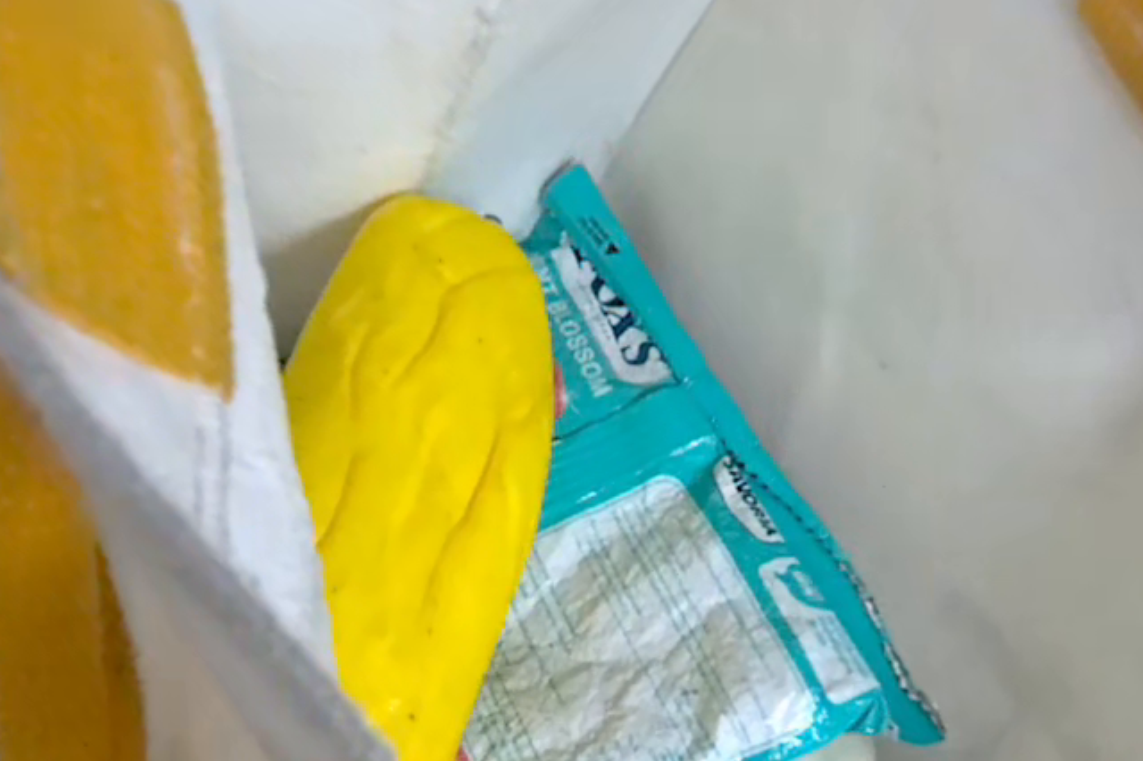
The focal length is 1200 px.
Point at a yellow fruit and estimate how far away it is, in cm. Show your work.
Position in the image: (418, 383)
Edges: (386, 203), (480, 689)
Span in pixels = sqrt((480 - 386)^2 + (689 - 203)^2) = 495 px
True span ≈ 7.9 cm
Depth = focal length * true span / span in pixels = 1200 * 7.9 / 495 = 19.2 cm
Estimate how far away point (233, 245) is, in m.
0.113
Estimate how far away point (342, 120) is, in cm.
19.0
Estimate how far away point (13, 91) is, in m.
0.095
